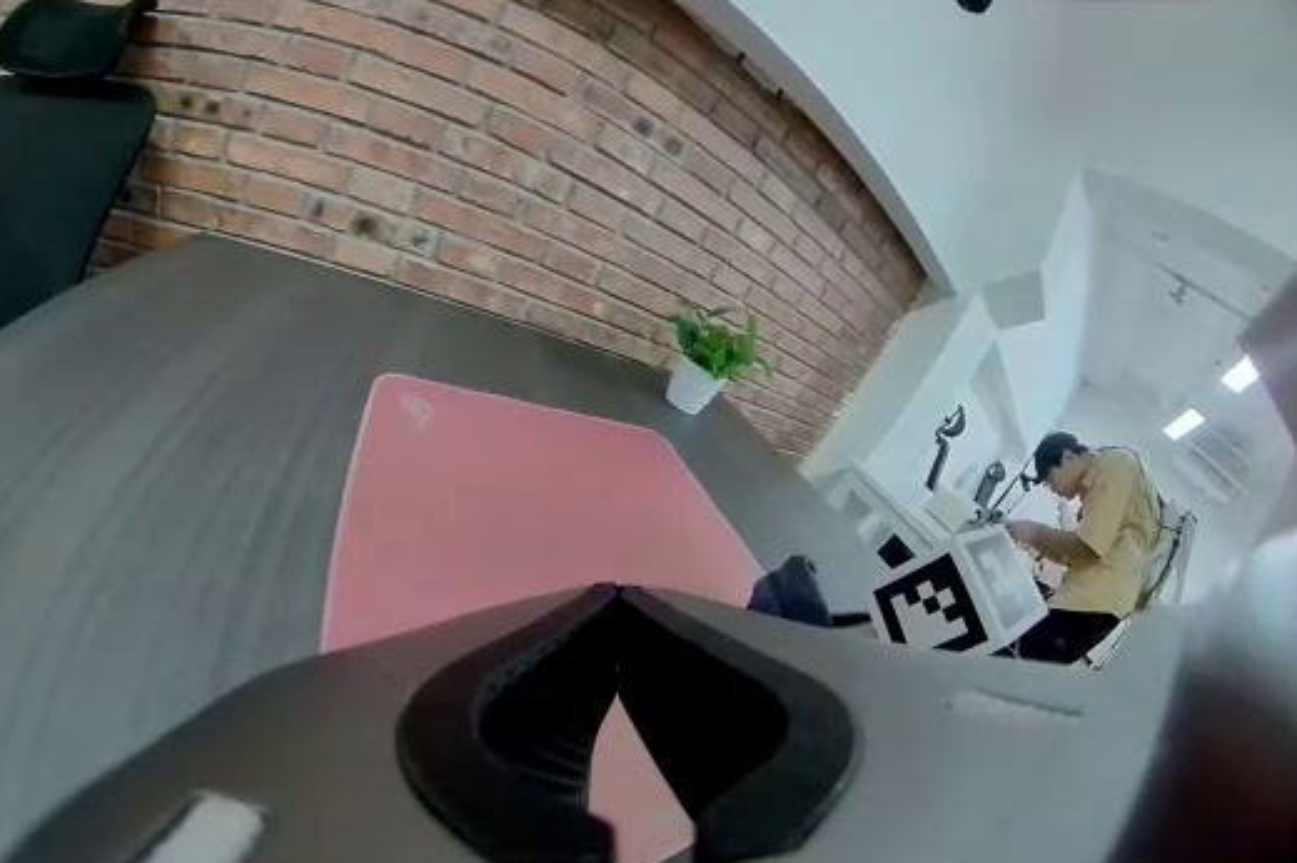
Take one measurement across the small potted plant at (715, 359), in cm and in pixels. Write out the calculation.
Physical size ~ 15.2 cm
Edges: (681, 357), (761, 363)
Apparent size = sqrt((761 - 681)**2 + (363 - 357)**2) = 80 px
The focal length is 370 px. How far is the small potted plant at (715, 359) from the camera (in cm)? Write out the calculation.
Depth = focal length * physical size / apparent size = 370 * 15.2 / 80 = 70.3 cm
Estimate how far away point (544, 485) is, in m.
0.354
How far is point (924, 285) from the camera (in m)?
1.106
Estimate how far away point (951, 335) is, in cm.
101.0
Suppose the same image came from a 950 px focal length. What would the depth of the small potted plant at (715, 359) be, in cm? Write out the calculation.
Depth = focal length * physical size / apparent size = 950 * 15.2 / 80 = 180.5 cm
